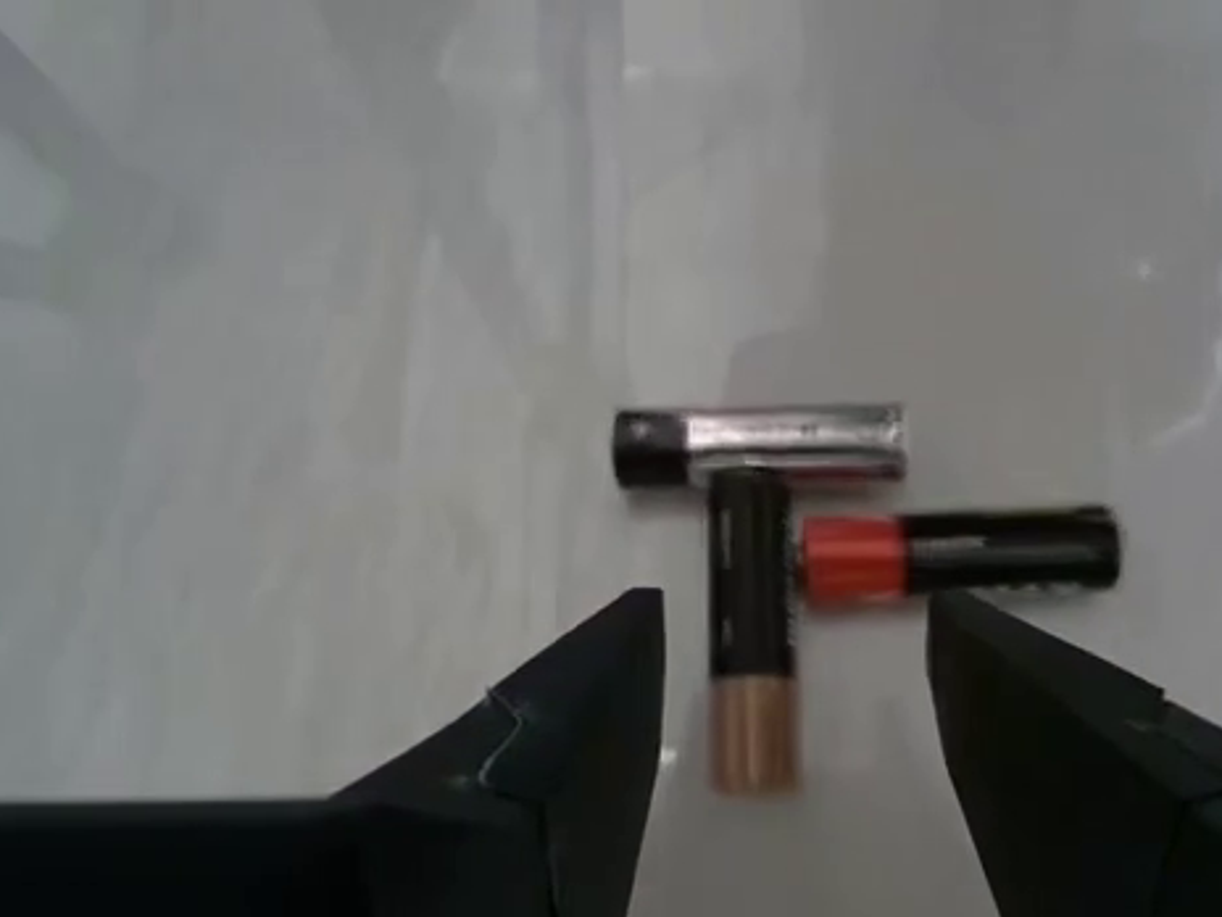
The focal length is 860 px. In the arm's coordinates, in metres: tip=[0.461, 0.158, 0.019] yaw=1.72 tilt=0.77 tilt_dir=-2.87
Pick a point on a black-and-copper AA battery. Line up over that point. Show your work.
Black-and-copper AA battery: at (751, 654)
Going straight down, the gripper lands at: (795, 652)
Error right in the picture ≈ -0.006 m
Error up in the picture ≈ 0.000 m
Picture right, in the arm's axes = (cos(yaw), sin(yaw)) = (cos(1.72), sin(1.72)) = (-0.149, 0.989)
Picture up, in the arm's axes = (-sin(yaw), cos(yaw)) = (-0.989, -0.149)
Move = error right × picture right + error up × picture up = -0.006 × (-0.149, 0.989) + 0.000 × (-0.989, -0.149) = (0.001, -0.006) m
Goal = tip + move = (0.461, 0.158) + (0.001, -0.006) = (0.462, 0.152) m
Length of the move = √(0.001² + (-0.006)²) = 0.006 m
Lined up to begin with (within 0.02 m)? 0.006 < 0.02, so yes
